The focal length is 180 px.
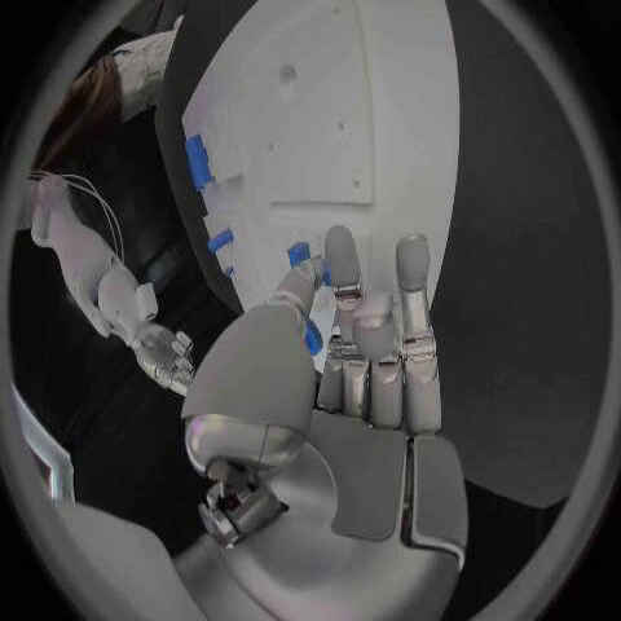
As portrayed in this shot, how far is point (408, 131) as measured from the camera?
0.071 metres

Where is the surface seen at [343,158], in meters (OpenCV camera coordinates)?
(0.019, -0.079, 0.097)

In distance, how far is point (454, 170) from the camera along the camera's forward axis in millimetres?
66

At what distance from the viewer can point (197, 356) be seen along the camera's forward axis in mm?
914

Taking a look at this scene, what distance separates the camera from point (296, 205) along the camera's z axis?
14.8cm

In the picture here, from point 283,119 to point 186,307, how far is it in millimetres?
1439

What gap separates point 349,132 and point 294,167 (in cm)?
5.2

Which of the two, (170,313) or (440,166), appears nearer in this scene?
(440,166)

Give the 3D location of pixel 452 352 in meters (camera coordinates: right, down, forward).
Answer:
(0.117, 0.028, 0.120)

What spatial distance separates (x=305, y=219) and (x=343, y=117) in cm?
7.8

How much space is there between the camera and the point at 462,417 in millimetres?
138

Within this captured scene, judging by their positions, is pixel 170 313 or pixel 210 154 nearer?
pixel 210 154

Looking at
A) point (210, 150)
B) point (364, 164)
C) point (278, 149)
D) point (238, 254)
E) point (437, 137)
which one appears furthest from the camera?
point (238, 254)

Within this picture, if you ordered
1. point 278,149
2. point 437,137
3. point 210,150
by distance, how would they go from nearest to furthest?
1. point 437,137
2. point 278,149
3. point 210,150

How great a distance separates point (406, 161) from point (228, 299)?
54.0 cm

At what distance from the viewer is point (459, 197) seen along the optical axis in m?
0.071

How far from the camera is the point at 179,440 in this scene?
1.920 feet

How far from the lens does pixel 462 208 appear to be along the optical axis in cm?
7.3

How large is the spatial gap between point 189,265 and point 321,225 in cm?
127.9

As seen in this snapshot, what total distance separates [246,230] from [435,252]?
0.219 metres

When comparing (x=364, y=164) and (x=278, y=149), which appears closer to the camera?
(x=364, y=164)

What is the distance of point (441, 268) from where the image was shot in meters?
0.100

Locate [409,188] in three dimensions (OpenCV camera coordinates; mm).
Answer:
(58, -59, 88)
